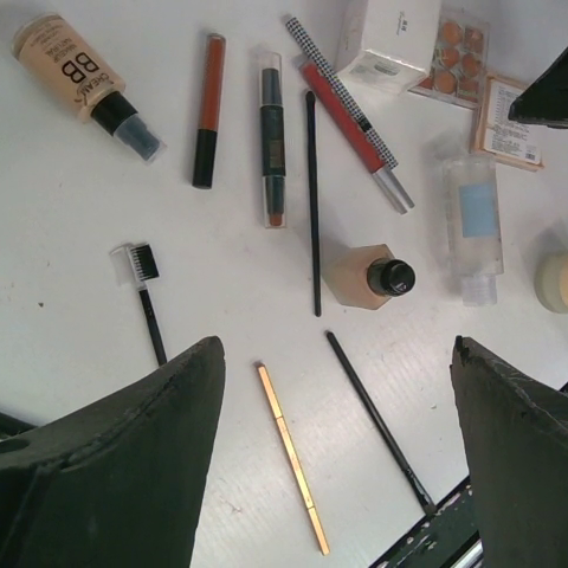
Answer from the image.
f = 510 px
Input: If the left half of the photo were blacked out, could you still see the thin black brush at (142, 257)?
Output: No.
Input: After applying np.flipud to the image, which would appear higher, the thin black brush at (142, 257) or the foundation bottle at (52, 50)?
Output: The thin black brush.
Input: Turn this photo upside down. Is the thin black brush at (142, 257) then to the right or left of the gripper?
Output: Right.
